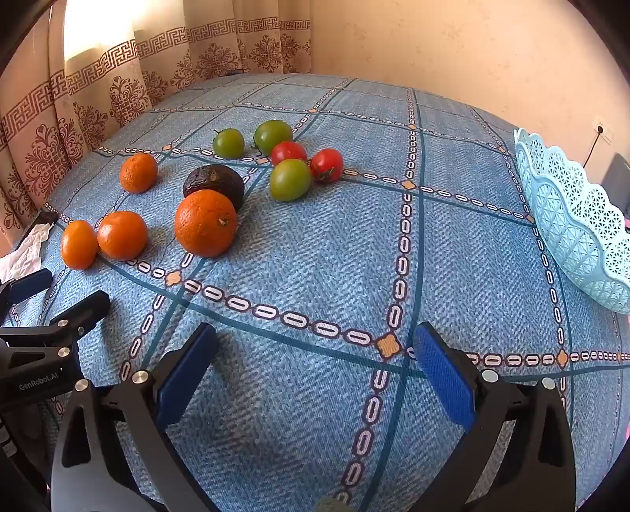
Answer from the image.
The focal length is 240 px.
What is the depth value of point x=280, y=453? In cm, please. -> 7.7 cm
How far from point x=410, y=261 is point x=407, y=253? In cm, please. -> 0.6 cm
Out of point x=369, y=398 and point x=495, y=221, which is closer in? -> Point x=369, y=398
How far into the scene is point x=395, y=334, counting from the camera? In cm, please. -> 10.9 cm
Can you measure point x=395, y=334 to point x=390, y=321? In cm, please. -> 0.8 cm
Quick one: depth of point x=390, y=321? In cm, please. -> 11.3 cm
